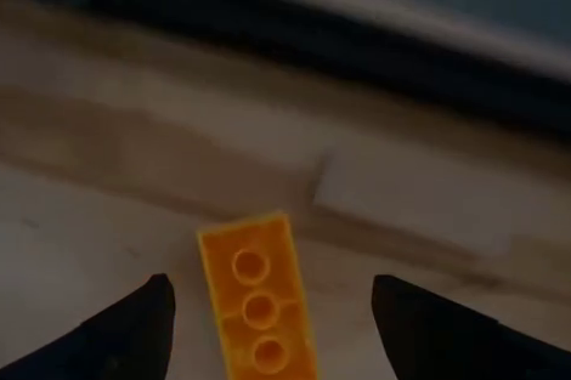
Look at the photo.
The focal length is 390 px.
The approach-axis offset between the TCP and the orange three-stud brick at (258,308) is 1.0 inches.
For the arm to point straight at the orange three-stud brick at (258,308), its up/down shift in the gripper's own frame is 0.9 inches down.
